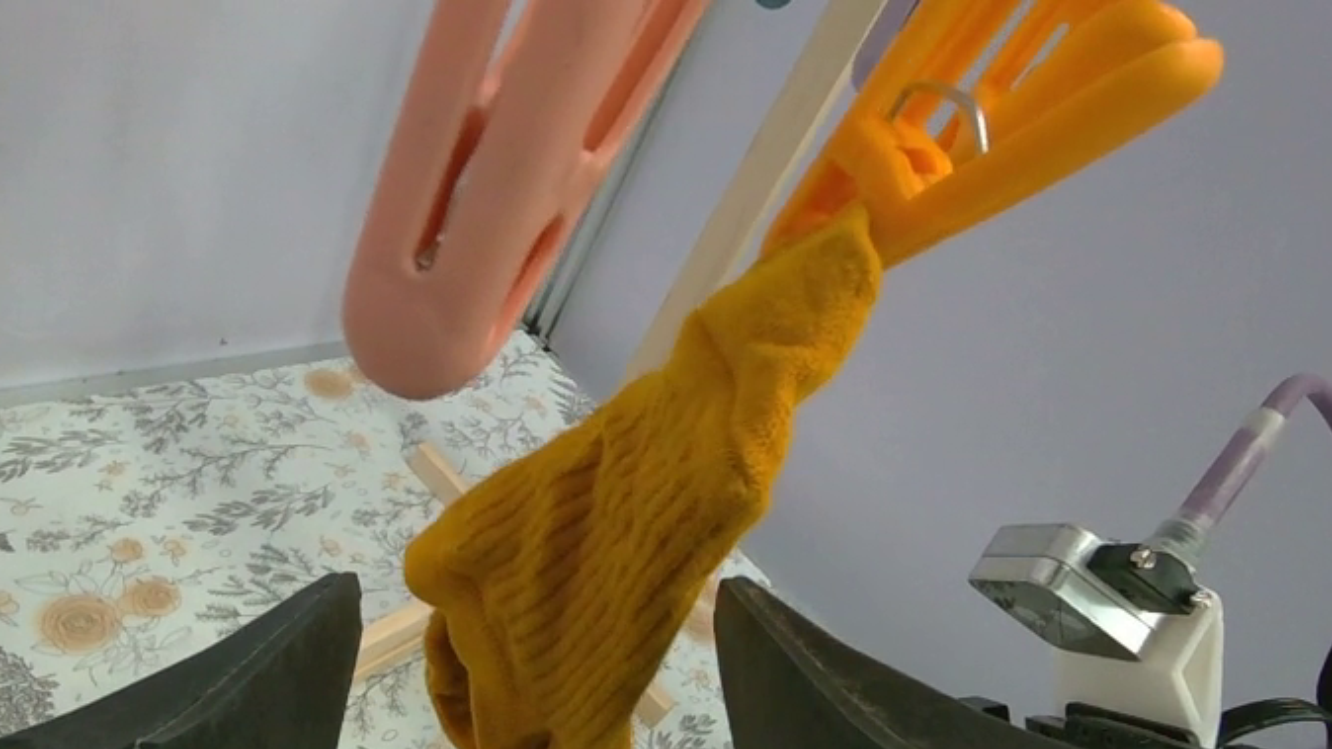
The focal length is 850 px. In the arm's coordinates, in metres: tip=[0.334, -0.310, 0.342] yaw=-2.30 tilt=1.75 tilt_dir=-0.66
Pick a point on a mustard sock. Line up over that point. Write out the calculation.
Mustard sock: pixel (621, 514)
Where the gripper would land: (539, 589)
Offset right in the image ≈ 0.002 m
Offset up in the image ≈ -0.010 m, after correcting for the viewing angle (in raw pixels, the point is above the landing spot)
Image right, in the arm's axes = (cos(yaw), sin(yaw)) = (cos(-2.30), sin(-2.30)) = (-0.666, -0.746)
Image up, in the arm's axes = (-sin(yaw), cos(yaw)) = (0.746, -0.666)
Move = offset right · image right + offset up · image up = 0.002 · (-0.666, -0.746) + (-0.010) · (0.746, -0.666) = (-0.009, 0.005) m
Goal = tip + move = (0.334, -0.310) + (-0.009, 0.005) = (0.325, -0.305) m
Length of the move = √((-0.009)² + 0.005²) = 0.010 m
Lined up already (within 0.02 m)? 0.010 < 0.02, so yes
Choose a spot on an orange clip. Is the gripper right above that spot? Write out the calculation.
Orange clip: pixel (1014, 101)
Where the gripper would land: (539, 589)
Offset right in the image ≈ 0.023 m
Offset up in the image ≈ 0.003 m
Image right, in the arm's axes = (cos(yaw), sin(yaw)) = (cos(-2.30), sin(-2.30)) = (-0.666, -0.746)
Image up, in the arm's axes = (-sin(yaw), cos(yaw)) = (0.746, -0.666)
Move = offset right · image right + offset up · image up = 0.023 · (-0.666, -0.746) + 0.003 · (0.746, -0.666) = (-0.013, -0.019) m
Goal = tip + move = (0.334, -0.310) + (-0.013, -0.019) = (0.321, -0.329) m
Length of the move = √((-0.013)² + (-0.019)²) = 0.023 m
Lined up (within 0.02 m)? 0.023 ≥ 0.02, so no
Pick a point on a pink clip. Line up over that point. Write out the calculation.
Pink clip: pixel (500, 178)
Where the gripper would land: (539, 589)
Offset right in the image ≈ -0.034 m
Offset up in the image ≈ -0.034 m, after correcting for the viewing angle (in raw pixels, the point is above the landing spot)
Image right, in the arm's axes = (cos(yaw), sin(yaw)) = (cos(-2.30), sin(-2.30)) = (-0.666, -0.746)
Image up, in the arm's axes = (-sin(yaw), cos(yaw)) = (0.746, -0.666)
Move = offset right · image right + offset up · image up = -0.034 · (-0.666, -0.746) + (-0.034) · (0.746, -0.666) = (-0.003, 0.048) m
Goal = tip + move = (0.334, -0.310) + (-0.003, 0.048) = (0.331, -0.262) m
Length of the move = √((-0.003)² + 0.048²) = 0.048 m
Lined up already (within 0.02 m)? 0.048 ≥ 0.02, so no
